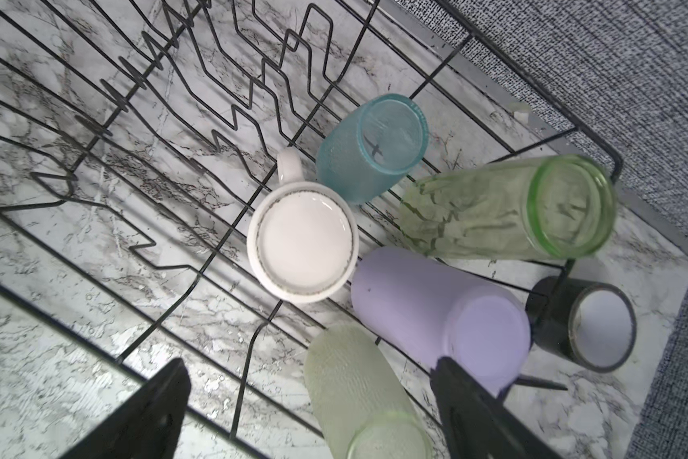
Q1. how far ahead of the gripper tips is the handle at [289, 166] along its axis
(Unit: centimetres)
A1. 14.6 centimetres

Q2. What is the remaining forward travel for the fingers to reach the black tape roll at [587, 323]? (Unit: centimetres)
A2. 17.2 centimetres

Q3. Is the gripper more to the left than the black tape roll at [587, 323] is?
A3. Yep

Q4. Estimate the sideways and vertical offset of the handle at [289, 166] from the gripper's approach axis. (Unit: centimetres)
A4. 1.9 centimetres to the left / 3.1 centimetres up

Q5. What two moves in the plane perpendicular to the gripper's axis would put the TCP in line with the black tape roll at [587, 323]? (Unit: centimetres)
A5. 31.9 centimetres to the right / 14.9 centimetres down

